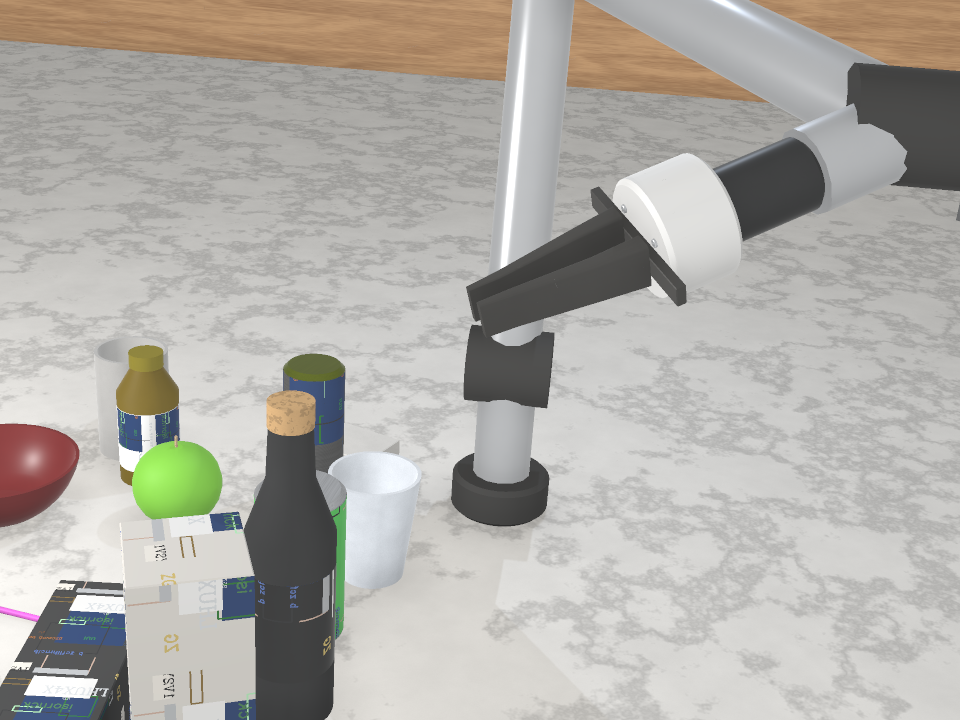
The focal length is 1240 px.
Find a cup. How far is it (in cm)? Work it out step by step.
Location: (377, 515)
Endpoints: (371, 451), (392, 584)
Span in pixels = sqrt((392 - 371)**2 + (584 - 451)**2) = 135 px
Physical span ~ 10.9 cm
Distance from the camera = focal length * physical span / span in pixels = 1240 * 10.9 / 135 = 100.1 cm
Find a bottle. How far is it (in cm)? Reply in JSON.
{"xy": [293, 570], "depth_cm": 78.0}
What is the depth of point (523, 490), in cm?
108.5
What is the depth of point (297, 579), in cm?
78.3
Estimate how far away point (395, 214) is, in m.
1.96
